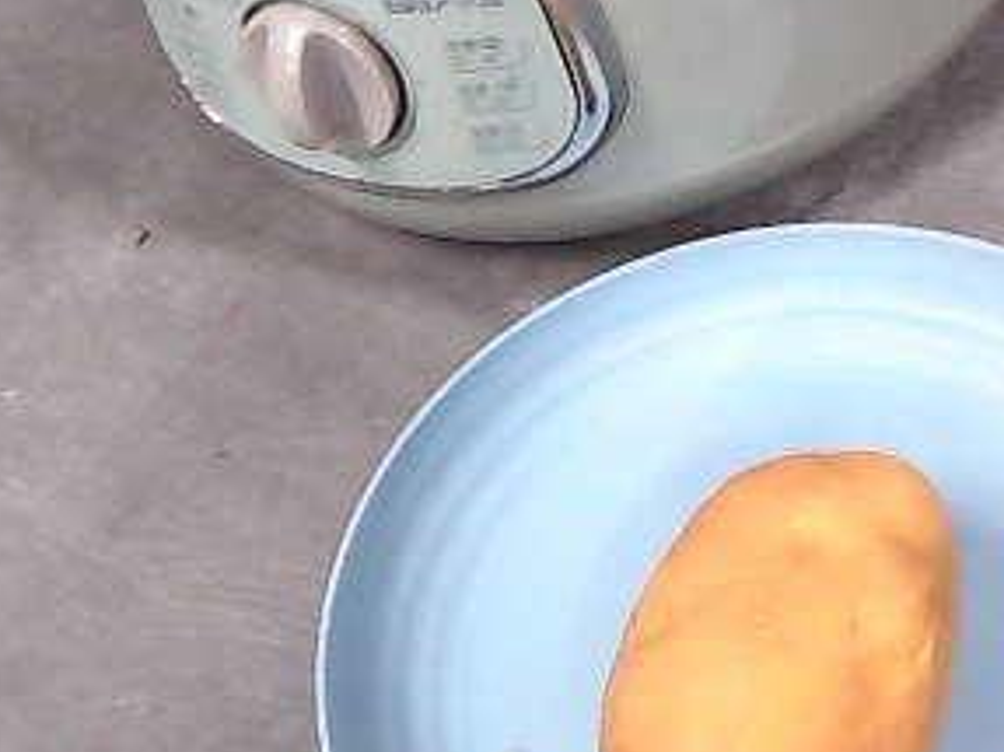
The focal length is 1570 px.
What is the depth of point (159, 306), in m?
0.448
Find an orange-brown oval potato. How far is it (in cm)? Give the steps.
Location: (785, 652)
Endpoints: (614, 669), (941, 696)
Size in pixels = sqrt((941 - 614)^2 + (696 - 669)^2) = 328 px
Actual size ≈ 6.0 cm
Distance from the camera = focal length * actual size / size in pixels = 1570 * 6.0 / 328 = 28.7 cm
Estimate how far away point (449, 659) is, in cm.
35.7
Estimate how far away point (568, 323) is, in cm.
37.8
